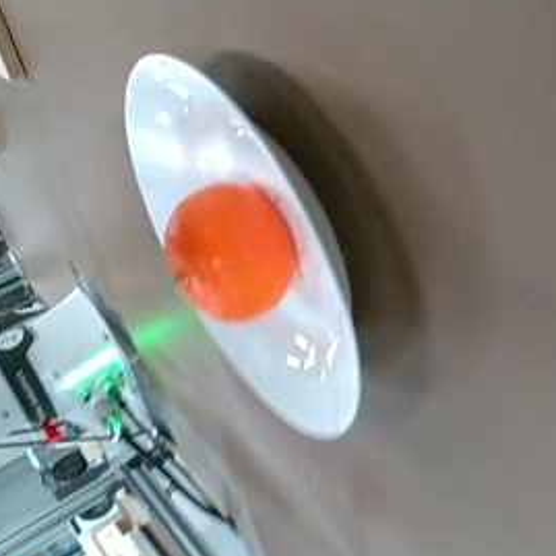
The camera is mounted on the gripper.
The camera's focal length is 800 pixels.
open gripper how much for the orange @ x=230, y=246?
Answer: About 66 mm.
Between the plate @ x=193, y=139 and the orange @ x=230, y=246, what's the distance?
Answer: About 82 mm.
